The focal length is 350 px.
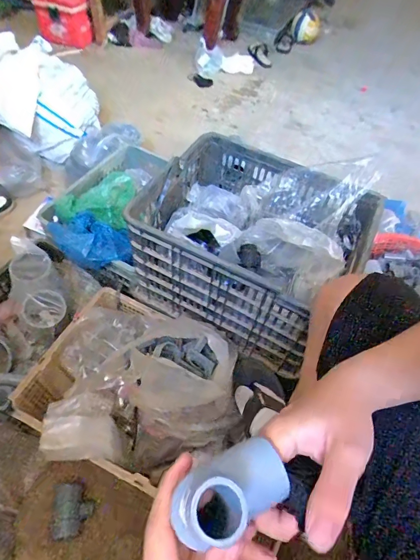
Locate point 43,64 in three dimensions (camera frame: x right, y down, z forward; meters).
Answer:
(-0.634, -0.821, 1.350)

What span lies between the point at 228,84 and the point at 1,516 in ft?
7.752

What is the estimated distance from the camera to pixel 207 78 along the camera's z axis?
2211 millimetres

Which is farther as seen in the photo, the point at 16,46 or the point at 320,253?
the point at 16,46

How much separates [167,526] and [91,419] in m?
0.586

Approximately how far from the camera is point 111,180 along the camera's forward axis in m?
1.125

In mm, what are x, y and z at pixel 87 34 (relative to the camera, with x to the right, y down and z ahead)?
(-759, -1526, 2206)

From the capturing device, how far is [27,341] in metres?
0.938

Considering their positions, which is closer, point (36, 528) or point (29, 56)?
point (36, 528)

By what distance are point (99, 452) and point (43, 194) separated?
1063mm

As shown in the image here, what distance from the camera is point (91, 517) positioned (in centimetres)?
82.4

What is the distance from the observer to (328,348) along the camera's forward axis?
426 millimetres

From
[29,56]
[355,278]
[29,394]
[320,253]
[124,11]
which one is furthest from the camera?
[124,11]

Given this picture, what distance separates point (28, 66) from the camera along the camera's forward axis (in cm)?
130.3

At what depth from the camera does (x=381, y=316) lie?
0.406 m

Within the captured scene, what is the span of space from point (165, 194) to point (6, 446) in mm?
707

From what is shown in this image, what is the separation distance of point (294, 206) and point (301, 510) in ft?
2.130

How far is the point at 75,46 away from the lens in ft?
7.202

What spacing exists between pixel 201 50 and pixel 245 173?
5.515ft

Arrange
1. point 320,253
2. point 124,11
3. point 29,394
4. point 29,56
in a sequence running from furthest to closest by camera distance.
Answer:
point 124,11 > point 29,56 > point 29,394 > point 320,253

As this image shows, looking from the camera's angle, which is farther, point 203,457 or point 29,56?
point 29,56

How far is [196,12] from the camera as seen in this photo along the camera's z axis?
2.332 meters

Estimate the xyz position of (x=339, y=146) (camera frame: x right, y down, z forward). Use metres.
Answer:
(0.793, -0.821, 2.172)
